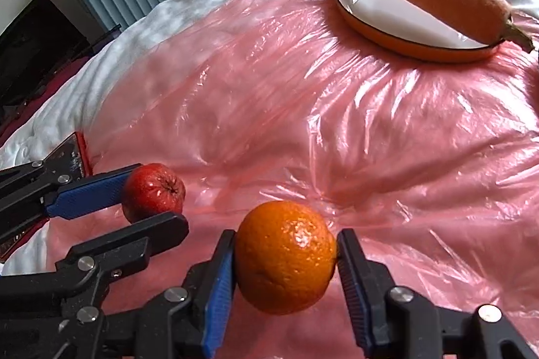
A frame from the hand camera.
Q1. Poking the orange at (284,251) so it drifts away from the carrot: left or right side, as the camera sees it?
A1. right

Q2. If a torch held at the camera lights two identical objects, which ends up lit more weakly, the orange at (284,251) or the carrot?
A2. the carrot

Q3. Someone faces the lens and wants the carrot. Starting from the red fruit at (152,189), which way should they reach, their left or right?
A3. left

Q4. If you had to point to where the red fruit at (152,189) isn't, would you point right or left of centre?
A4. right

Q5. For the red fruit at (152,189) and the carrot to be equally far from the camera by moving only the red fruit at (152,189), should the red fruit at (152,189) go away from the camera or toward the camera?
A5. away from the camera

